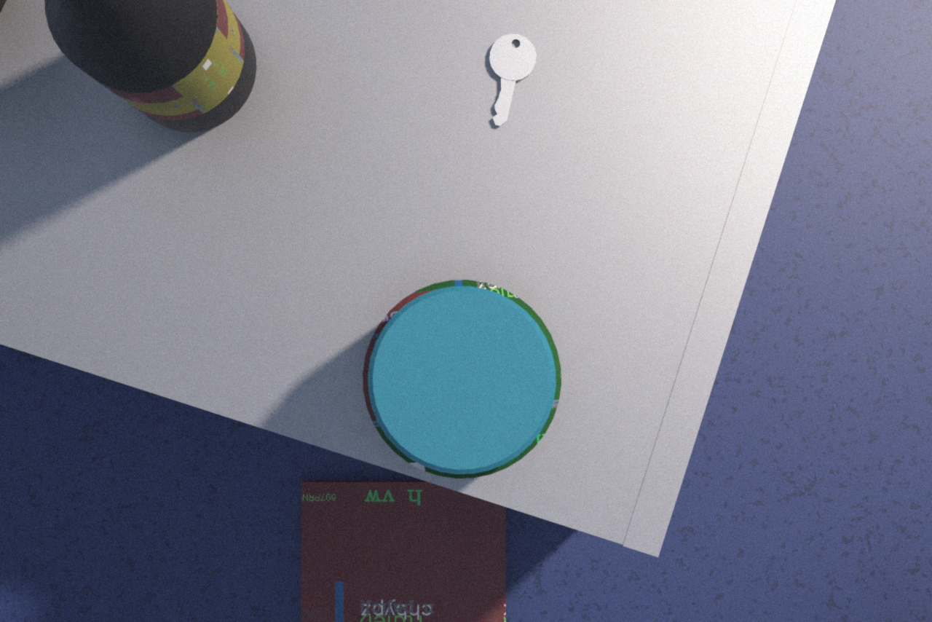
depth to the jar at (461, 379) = 25.0in
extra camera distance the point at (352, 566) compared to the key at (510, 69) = 9.5in
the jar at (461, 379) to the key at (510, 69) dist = 6.5in
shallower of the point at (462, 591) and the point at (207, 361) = the point at (207, 361)
